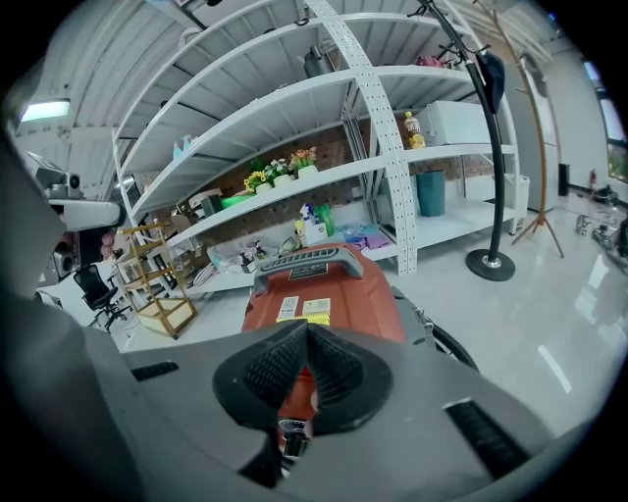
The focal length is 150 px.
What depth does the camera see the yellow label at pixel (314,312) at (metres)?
0.158
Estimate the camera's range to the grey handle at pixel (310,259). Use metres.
0.169
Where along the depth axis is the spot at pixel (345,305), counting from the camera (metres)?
0.152
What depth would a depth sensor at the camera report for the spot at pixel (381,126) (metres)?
0.469
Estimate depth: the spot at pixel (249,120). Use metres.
0.574
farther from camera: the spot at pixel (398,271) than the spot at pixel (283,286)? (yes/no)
Yes
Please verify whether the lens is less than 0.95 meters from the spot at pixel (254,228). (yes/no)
No
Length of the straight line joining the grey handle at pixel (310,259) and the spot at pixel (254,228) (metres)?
1.418
